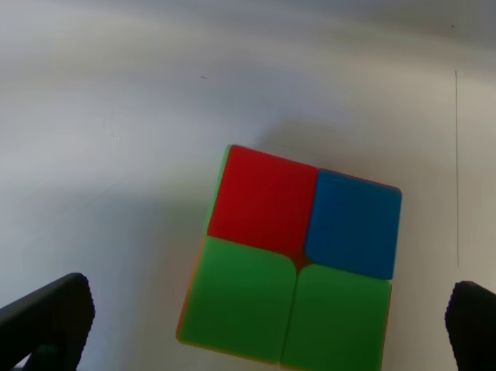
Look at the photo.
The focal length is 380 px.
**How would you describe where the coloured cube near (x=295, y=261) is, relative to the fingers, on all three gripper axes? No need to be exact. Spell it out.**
six millimetres to the right, five millimetres up and three millimetres forward

